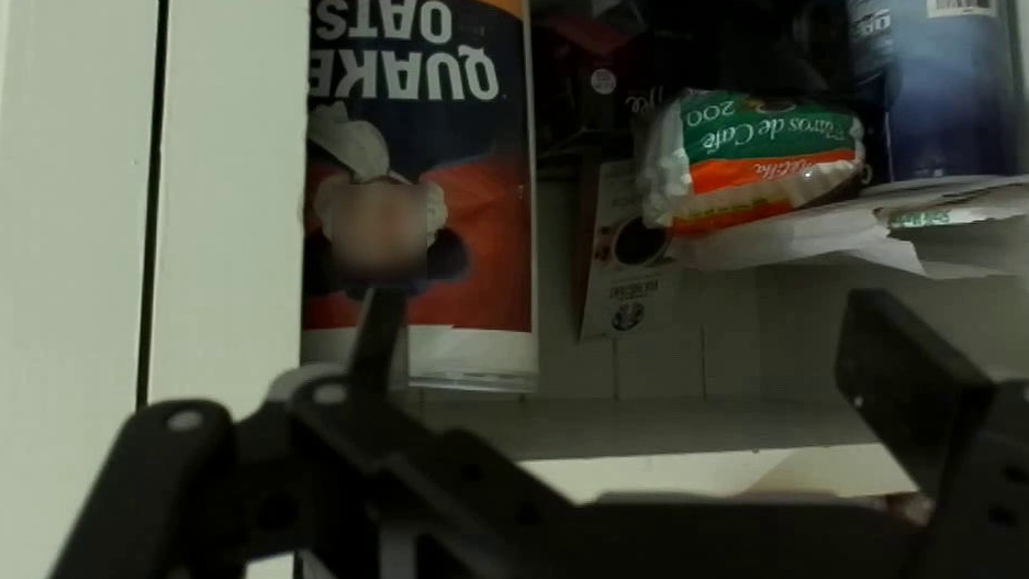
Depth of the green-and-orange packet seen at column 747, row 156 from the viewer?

~42.2 centimeters.

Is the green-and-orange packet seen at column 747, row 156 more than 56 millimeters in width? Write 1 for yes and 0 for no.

1

